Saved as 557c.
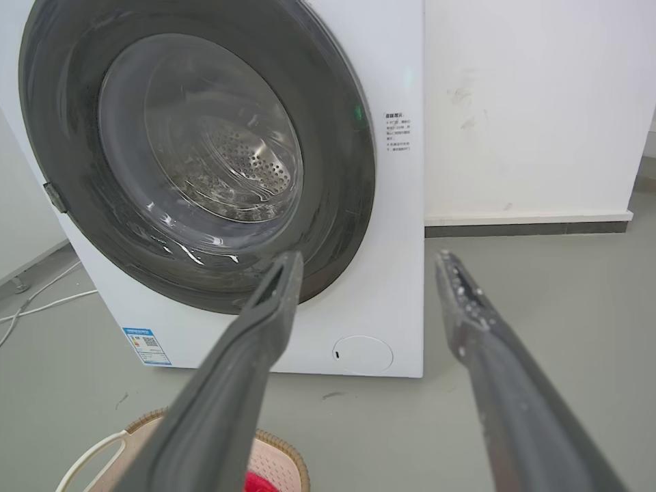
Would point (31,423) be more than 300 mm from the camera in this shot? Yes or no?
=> yes
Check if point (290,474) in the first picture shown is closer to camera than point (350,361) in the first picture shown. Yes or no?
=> yes
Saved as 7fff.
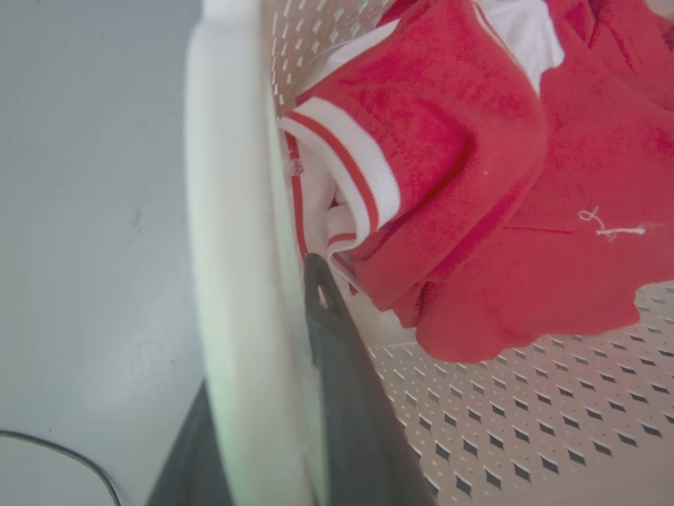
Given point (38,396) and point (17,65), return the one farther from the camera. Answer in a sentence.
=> Measured from the camera, the farther of point (38,396) and point (17,65) is point (38,396).
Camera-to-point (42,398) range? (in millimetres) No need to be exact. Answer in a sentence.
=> Relative to the camera, point (42,398) sits at a depth of 389 mm.
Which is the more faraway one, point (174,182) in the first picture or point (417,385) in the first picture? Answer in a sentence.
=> Of point (174,182) in the first picture and point (417,385) in the first picture, the camera is farther from point (417,385) in the first picture.
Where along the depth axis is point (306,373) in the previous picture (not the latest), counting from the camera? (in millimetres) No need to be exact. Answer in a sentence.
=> Along the camera's viewing axis, point (306,373) in the previous picture (not the latest) is 742 mm out.
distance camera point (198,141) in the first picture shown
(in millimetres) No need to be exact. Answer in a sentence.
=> Relative to the camera, point (198,141) in the first picture shown sits at a depth of 528 mm.
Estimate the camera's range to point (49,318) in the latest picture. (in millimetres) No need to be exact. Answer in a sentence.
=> The camera is separated from point (49,318) in the latest picture by 380 mm.
